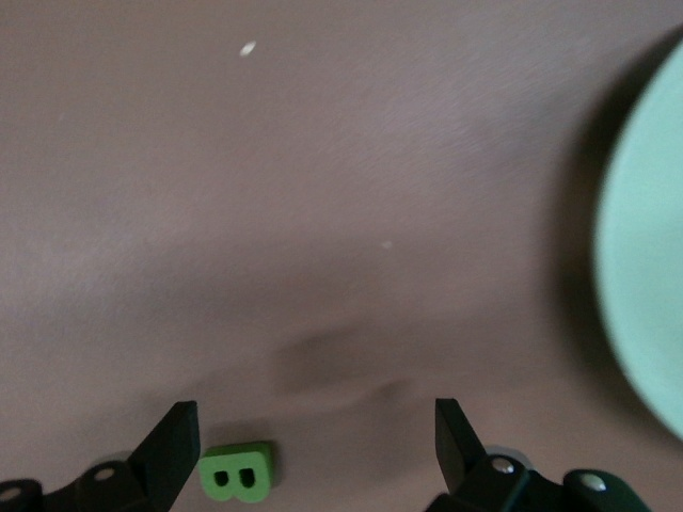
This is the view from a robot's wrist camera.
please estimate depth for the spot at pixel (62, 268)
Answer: About 0.182 metres
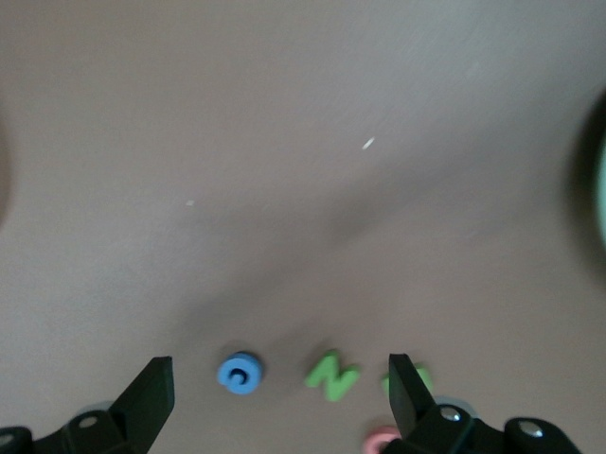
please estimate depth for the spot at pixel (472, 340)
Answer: About 0.279 metres
